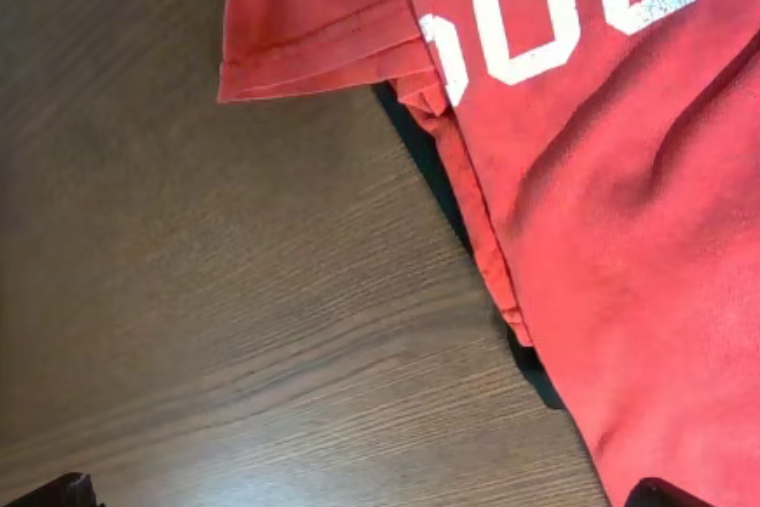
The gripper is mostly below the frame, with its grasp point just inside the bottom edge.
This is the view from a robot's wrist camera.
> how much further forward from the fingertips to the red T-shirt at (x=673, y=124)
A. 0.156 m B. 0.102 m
B
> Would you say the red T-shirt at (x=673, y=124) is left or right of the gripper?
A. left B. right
B
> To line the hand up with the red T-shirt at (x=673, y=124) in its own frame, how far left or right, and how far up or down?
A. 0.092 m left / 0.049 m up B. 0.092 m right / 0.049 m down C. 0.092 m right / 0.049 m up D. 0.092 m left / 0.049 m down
C
